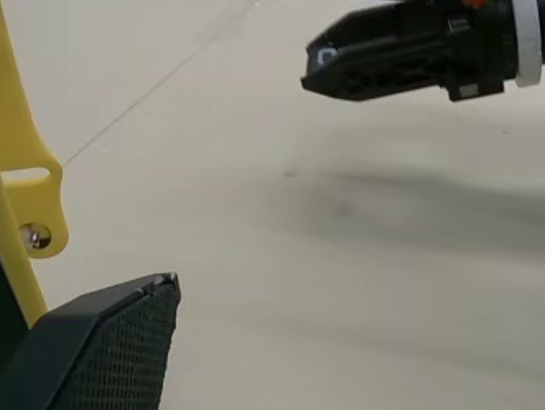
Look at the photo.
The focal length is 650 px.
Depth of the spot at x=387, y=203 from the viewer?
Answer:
~362 millimetres
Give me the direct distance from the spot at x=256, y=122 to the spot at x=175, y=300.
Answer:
~361 millimetres
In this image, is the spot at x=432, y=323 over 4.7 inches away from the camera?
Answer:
yep
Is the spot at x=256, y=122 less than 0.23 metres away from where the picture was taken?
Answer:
nope
